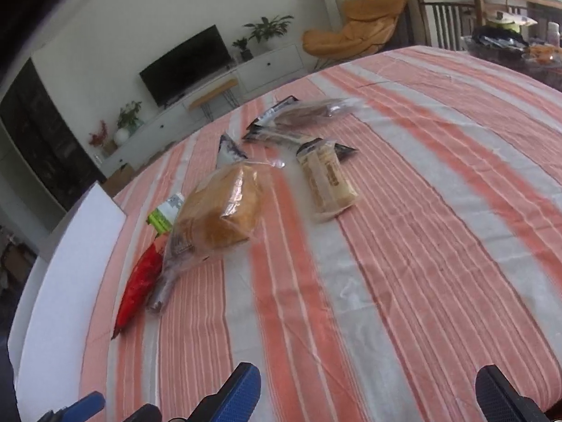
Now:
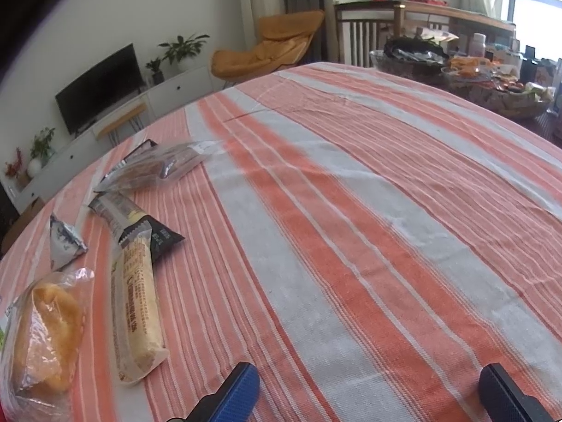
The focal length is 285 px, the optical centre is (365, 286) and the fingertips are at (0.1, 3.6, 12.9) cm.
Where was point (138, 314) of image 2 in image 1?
[339, 177]
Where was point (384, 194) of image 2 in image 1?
[487, 136]
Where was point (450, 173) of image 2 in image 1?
[526, 128]
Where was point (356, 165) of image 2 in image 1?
[467, 119]
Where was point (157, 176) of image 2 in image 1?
[320, 115]
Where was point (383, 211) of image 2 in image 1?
[487, 144]
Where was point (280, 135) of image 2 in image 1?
[407, 98]
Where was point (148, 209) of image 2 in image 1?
[313, 137]
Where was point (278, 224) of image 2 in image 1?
[424, 145]
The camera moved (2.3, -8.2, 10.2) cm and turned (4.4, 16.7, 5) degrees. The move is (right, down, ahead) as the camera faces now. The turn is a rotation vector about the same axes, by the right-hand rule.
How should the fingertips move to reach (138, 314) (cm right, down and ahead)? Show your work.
Same point in image 1: (339, 177)
Lens distortion: too large to triangulate
Depth by eye: about 11.0 cm
Right of the camera: about -11.5 cm
Down from the camera: about 1.4 cm
From the fingertips = (right, down, depth) - fingertips = (-11.5, 1.4, 11.0) - (0.1, 3.6, 12.9) = (-11.6, -2.2, -1.9) cm
Between the fingers? no
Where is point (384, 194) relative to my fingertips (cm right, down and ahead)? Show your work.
Same point in image 1: (487, 136)
Lens distortion: too large to triangulate
Depth by eye: about 17.9 cm
Right of the camera: about 1.3 cm
Down from the camera: about -6.0 cm
From the fingertips = (right, down, depth) - fingertips = (1.3, -6.0, 17.9) - (0.1, 3.6, 12.9) = (1.2, -9.6, 5.0) cm
Between the fingers? no
